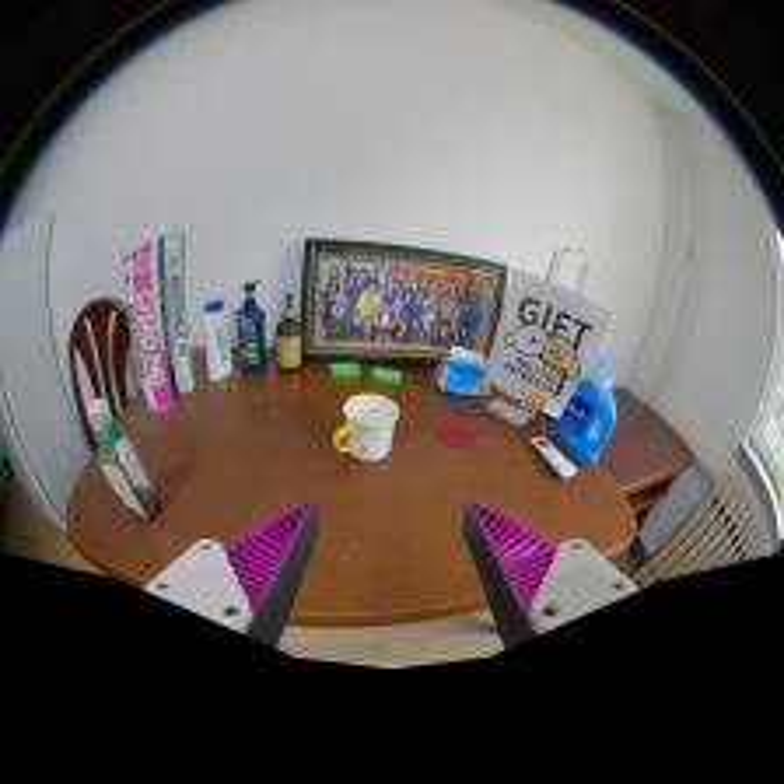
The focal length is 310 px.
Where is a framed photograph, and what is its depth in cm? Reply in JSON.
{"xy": [400, 299], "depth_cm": 83.8}
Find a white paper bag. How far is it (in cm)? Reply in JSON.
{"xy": [551, 330], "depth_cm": 70.0}
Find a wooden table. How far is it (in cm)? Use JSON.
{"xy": [351, 509], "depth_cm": 44.8}
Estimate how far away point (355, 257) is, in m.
0.770
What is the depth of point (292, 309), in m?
0.722
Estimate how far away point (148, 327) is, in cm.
45.7
